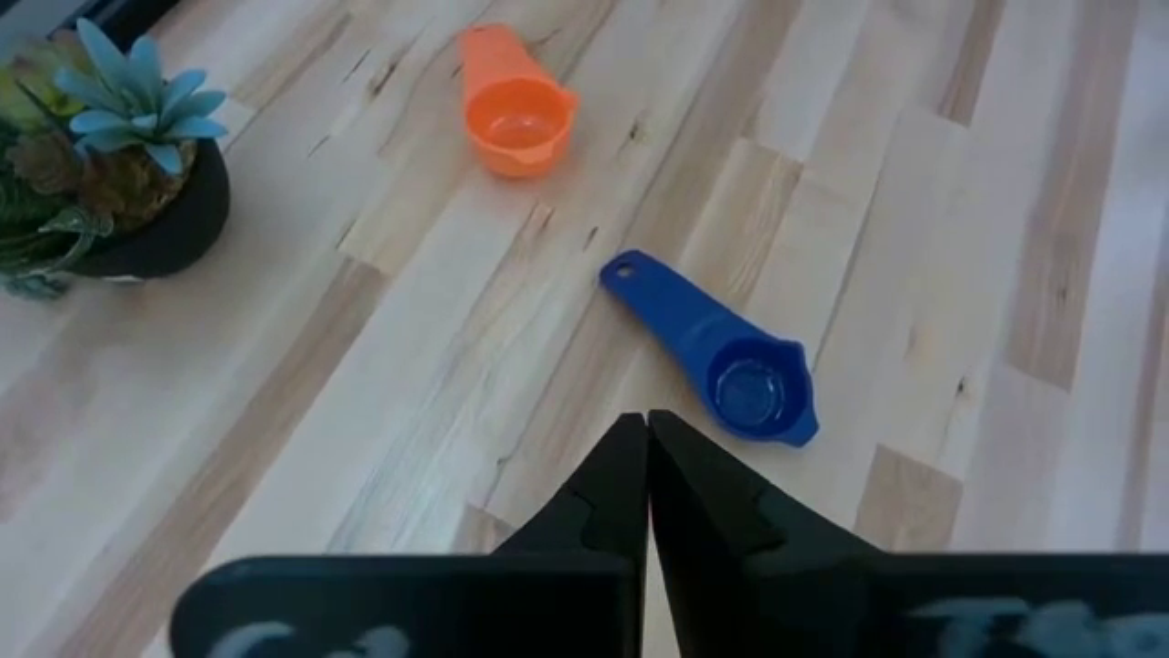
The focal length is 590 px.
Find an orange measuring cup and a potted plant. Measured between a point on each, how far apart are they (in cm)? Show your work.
Orange measuring cup: pixel (517, 106), depth: about 34.4 cm
Potted plant: pixel (115, 192), depth: about 24.1 cm
Difference across the image: about 17.0 cm
Depth difference = 34.4 - 24.1 = 10.3 cm
Total distance = sqrt(difference across the image^2 + depth difference^2) = sqrt(17.0^2 + 10.3^2) = 19.9 cm
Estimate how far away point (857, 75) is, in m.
0.393
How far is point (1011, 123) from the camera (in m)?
0.387
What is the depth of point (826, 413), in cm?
30.6
